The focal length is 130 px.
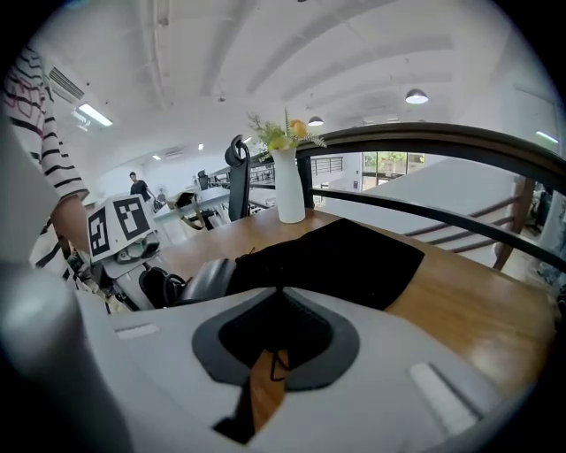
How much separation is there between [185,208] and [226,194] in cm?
40.7

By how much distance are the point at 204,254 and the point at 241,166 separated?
2.090 ft

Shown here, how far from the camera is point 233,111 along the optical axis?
3.117 m

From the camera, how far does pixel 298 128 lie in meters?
0.307

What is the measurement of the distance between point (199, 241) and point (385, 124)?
708 mm

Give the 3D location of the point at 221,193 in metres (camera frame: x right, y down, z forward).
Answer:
(-0.637, -0.319, 1.341)

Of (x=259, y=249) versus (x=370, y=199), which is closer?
(x=259, y=249)

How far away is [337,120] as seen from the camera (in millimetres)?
4056

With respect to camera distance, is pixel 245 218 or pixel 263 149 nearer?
pixel 263 149

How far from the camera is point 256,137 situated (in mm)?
384

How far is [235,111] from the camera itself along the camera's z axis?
3.165 metres

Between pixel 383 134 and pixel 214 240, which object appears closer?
pixel 383 134

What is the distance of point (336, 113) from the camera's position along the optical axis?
3.811m

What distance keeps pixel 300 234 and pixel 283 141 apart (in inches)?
10.78

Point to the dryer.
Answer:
(206, 280)

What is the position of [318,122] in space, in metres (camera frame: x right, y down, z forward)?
(1.187, -3.201, 3.591)

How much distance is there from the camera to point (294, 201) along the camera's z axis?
432 mm

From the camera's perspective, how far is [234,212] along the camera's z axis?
0.902m
